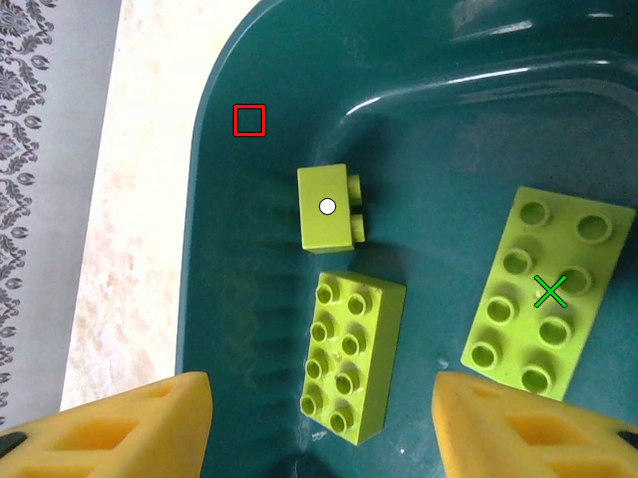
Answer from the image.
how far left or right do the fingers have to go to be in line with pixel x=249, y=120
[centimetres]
2.8 centimeters to the left
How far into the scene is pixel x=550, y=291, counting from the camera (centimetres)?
About 11.9 centimeters
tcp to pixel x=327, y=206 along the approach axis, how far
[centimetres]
About 7.4 centimeters
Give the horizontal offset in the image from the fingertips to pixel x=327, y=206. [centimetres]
0.3 centimeters to the right
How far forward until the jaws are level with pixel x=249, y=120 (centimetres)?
About 9.5 centimeters
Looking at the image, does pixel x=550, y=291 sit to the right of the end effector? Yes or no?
Yes
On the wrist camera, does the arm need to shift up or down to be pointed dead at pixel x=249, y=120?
Up
